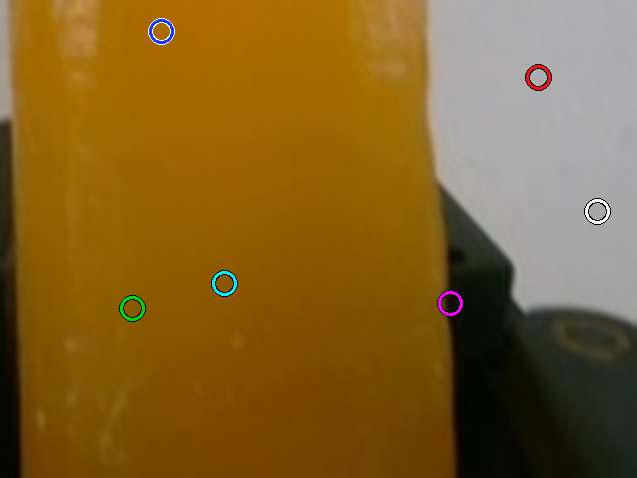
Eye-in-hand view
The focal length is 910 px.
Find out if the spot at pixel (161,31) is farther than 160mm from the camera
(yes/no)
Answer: No.
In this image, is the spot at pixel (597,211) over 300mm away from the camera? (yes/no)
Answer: No.
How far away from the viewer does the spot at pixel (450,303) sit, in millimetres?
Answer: 86mm.
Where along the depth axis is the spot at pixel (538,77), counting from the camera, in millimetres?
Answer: 171mm.
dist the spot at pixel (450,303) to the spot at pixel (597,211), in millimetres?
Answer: 92mm.
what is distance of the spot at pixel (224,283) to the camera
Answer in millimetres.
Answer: 72mm.
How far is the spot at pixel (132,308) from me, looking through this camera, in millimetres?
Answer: 70mm.
